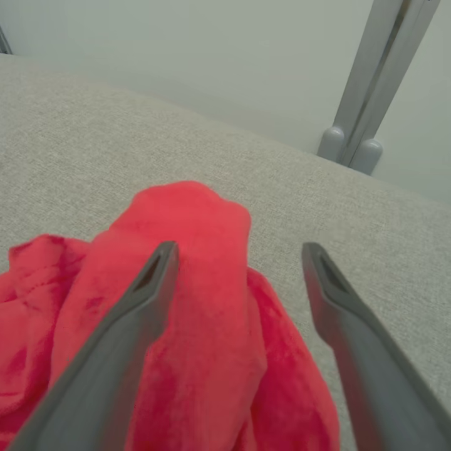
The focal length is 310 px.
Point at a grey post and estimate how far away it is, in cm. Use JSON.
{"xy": [360, 119], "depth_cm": 52.3}
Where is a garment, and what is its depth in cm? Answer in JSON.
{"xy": [205, 212], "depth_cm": 13.4}
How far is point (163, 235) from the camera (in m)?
0.13
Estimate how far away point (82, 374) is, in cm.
6.3
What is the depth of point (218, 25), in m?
0.53
